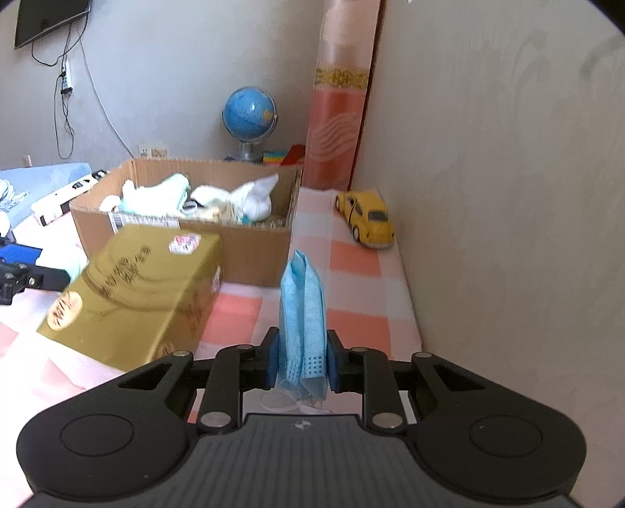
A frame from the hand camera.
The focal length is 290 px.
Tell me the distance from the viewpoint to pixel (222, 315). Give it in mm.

232

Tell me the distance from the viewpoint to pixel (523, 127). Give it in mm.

123

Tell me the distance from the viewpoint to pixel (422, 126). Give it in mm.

296

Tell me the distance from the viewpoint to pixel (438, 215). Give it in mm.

244

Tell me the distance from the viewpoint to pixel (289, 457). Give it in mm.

45

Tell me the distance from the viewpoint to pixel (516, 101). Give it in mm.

125

